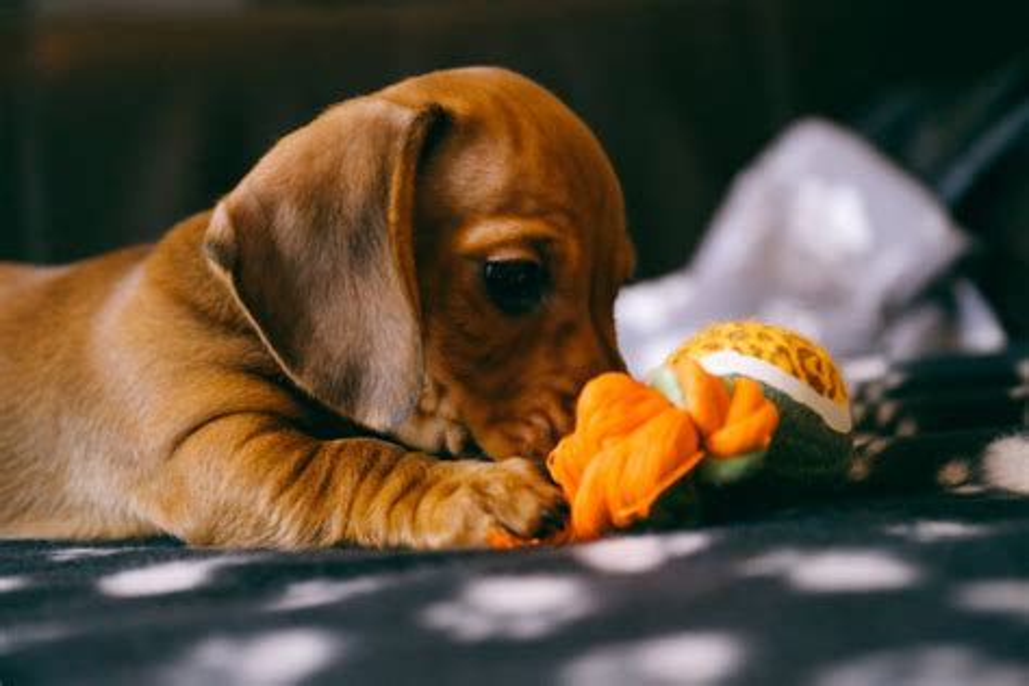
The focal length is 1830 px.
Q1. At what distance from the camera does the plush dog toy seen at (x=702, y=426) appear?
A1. About 54.4 cm

